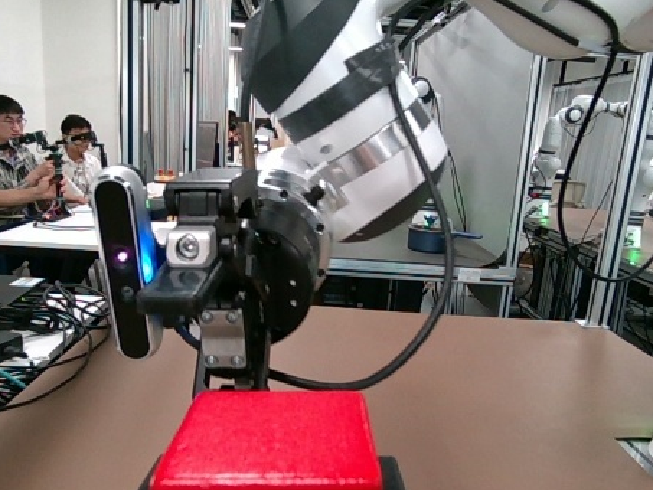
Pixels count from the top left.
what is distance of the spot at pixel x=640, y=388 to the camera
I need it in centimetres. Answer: Approximately 107.6 cm.
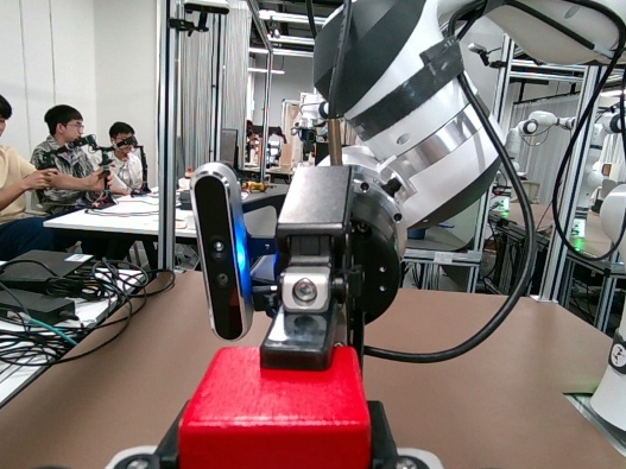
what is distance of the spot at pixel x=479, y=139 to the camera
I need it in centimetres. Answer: Approximately 33.3 cm.
